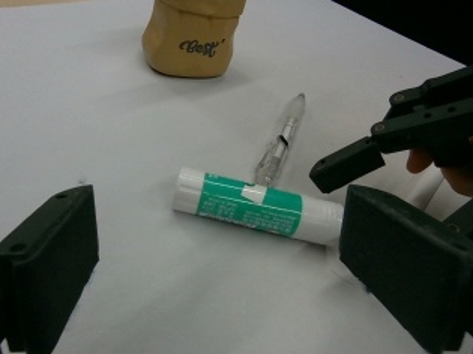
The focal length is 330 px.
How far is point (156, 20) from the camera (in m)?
0.273
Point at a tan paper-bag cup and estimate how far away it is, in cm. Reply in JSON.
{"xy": [188, 35], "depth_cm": 26.7}
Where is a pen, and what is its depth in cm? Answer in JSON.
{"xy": [269, 165], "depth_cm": 22.8}
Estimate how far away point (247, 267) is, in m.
0.176
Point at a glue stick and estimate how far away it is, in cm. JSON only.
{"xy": [298, 216], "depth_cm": 17.9}
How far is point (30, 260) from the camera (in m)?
0.064
